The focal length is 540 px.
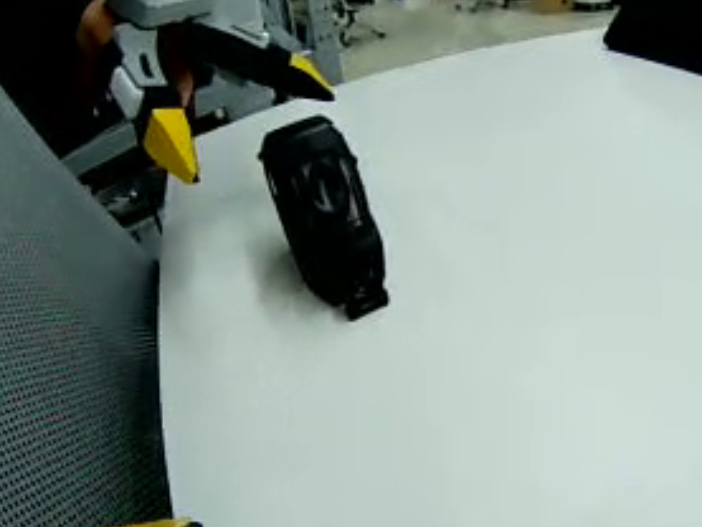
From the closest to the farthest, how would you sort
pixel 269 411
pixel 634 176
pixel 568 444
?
pixel 568 444, pixel 269 411, pixel 634 176

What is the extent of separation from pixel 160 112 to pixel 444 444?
23.9 centimetres

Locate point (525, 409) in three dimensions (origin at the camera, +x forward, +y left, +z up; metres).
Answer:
(0.205, -0.069, -0.060)

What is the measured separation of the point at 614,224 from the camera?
0.292 metres

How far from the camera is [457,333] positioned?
253mm

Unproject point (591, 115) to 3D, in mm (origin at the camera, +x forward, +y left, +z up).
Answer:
(432, -208, 135)

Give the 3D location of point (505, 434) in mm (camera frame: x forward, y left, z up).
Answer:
(198, -59, -68)

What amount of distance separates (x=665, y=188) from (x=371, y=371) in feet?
0.751

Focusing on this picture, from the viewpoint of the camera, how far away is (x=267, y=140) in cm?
30.1

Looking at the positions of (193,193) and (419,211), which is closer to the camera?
(419,211)

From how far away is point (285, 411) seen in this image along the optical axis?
0.241m

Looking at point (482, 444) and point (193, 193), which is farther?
point (193, 193)

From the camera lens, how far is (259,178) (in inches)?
18.35

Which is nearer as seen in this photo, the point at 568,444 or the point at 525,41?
the point at 568,444

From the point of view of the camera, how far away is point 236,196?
448 mm

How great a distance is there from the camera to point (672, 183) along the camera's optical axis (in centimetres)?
31.4

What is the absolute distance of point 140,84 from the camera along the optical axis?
30.2 cm

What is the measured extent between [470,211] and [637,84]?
29.8 centimetres

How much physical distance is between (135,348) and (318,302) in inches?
4.75

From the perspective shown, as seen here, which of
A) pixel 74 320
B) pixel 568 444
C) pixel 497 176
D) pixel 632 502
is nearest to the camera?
pixel 632 502

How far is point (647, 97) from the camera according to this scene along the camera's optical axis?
0.447 metres

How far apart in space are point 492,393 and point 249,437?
0.111 meters

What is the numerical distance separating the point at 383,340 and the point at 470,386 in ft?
0.176
